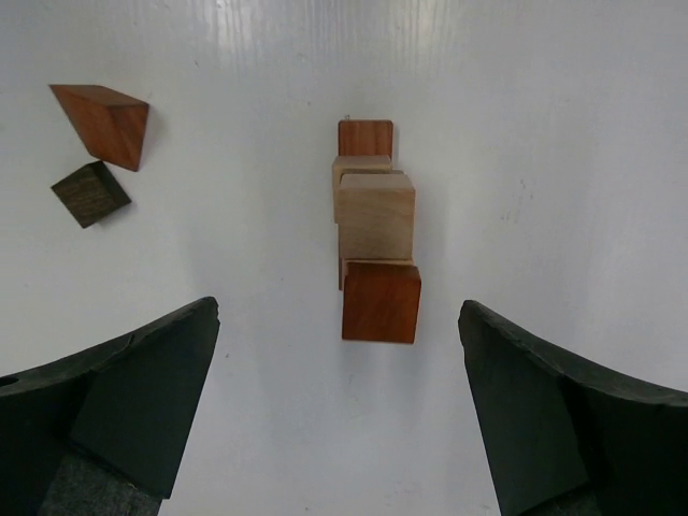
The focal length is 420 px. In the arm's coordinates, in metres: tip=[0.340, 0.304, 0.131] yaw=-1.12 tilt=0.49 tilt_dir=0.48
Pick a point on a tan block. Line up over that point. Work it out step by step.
Tan block: at (376, 216)
Where the gripper would land: (340, 288)
Offset right in the image ≈ 0.014 m
Offset up in the image ≈ 0.024 m
Image right, in the arm's axes = (cos(yaw), sin(yaw)) = (cos(-1.12), sin(-1.12)) = (0.436, -0.900)
Image up, in the arm's axes = (-sin(yaw), cos(yaw)) = (0.900, 0.436)
Move = offset right · image right + offset up · image up = 0.014 · (0.436, -0.900) + 0.024 · (0.900, 0.436) = (0.028, -0.002) m
Goal = tip + move = (0.340, 0.304) + (0.028, -0.002) = (0.368, 0.302) m
Distance to move = √(0.028² + (-0.002)²) = 0.028 m
Lined up before moving (within 0.02 m)? 0.028 ≥ 0.02, so no
